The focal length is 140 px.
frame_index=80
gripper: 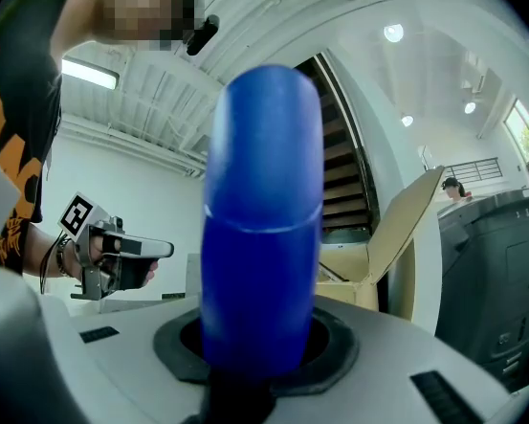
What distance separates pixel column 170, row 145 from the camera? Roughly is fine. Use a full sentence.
Pixel column 170, row 145 has a depth from the camera of 7 ft.
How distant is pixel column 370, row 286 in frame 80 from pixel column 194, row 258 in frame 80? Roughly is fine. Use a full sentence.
Pixel column 194, row 258 in frame 80 and pixel column 370, row 286 in frame 80 are 4 ft apart.
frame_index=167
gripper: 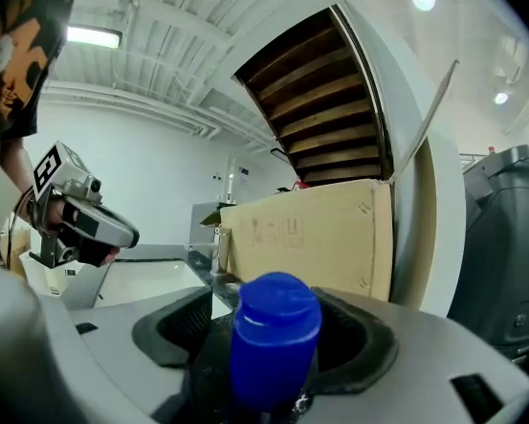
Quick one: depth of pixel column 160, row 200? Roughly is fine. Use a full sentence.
Seen from the camera, pixel column 160, row 200 lies at a depth of 7 ft.
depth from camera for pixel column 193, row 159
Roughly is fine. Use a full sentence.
The distance between the lens and pixel column 193, row 159 is 8 ft.
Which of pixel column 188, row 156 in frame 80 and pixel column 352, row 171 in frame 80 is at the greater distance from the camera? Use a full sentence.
Out of pixel column 188, row 156 in frame 80 and pixel column 352, row 171 in frame 80, the one further from the camera is pixel column 188, row 156 in frame 80.
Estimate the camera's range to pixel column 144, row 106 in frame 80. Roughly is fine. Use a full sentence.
The distance from the camera to pixel column 144, row 106 in frame 80 is 4 ft.
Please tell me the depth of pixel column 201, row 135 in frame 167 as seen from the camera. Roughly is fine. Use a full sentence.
Relative to the camera, pixel column 201, row 135 in frame 167 sits at a depth of 8 ft.
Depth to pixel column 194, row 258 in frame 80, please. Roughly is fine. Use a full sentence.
As far as I can tell, pixel column 194, row 258 in frame 80 is 4 ft from the camera.
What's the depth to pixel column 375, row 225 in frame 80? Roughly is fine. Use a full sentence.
From where the picture was taken, pixel column 375, row 225 in frame 80 is about 6 ft away.
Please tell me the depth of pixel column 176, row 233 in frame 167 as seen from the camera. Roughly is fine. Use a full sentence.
The distance from the camera to pixel column 176, row 233 in frame 167 is 7 ft.
